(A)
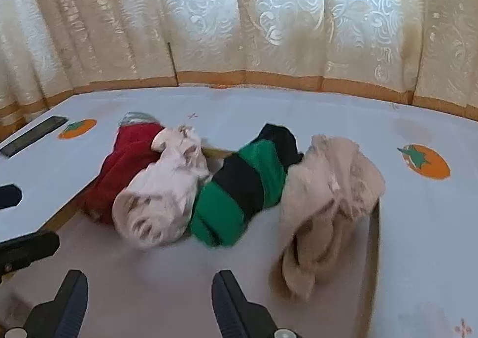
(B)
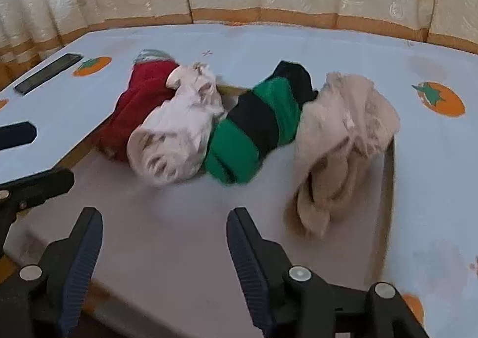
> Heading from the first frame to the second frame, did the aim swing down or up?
down
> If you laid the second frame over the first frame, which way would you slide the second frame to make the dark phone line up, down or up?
down
